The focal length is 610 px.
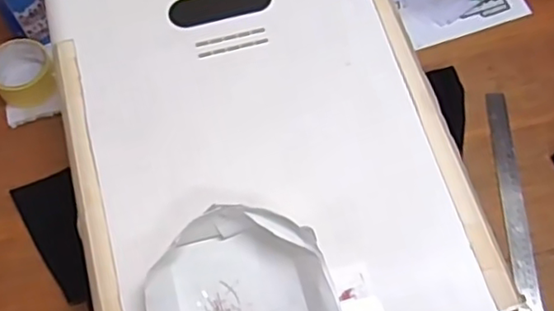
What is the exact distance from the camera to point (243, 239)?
1.980 ft

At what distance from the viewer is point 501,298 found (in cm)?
58.7

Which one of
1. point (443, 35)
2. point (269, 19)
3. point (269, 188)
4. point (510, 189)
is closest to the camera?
point (269, 188)

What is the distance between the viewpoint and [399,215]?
2.060 feet

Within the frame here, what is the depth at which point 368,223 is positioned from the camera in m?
0.622

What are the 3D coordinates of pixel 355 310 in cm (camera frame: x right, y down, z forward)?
(7.4, 14.7, 57.0)

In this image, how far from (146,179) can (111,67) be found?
0.146 meters

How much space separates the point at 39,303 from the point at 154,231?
23.6 cm

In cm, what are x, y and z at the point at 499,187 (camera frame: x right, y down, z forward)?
(29.4, 4.3, 81.3)

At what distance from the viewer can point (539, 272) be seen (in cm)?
76.7

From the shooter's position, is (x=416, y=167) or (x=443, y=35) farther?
(x=443, y=35)

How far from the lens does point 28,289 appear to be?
0.741 metres

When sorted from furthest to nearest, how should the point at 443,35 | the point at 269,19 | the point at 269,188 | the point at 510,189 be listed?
the point at 443,35
the point at 510,189
the point at 269,19
the point at 269,188

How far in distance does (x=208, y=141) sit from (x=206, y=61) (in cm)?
9.8

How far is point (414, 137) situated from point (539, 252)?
0.265 metres

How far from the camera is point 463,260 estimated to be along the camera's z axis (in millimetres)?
605

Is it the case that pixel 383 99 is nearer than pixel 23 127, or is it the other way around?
pixel 383 99

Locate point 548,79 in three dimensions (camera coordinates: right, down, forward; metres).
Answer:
(0.384, -0.107, 0.876)

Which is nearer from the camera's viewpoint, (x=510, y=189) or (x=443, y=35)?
(x=510, y=189)

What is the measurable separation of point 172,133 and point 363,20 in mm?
255

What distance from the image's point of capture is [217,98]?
68.0 centimetres

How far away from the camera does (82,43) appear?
2.297 feet

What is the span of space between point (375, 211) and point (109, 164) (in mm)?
284
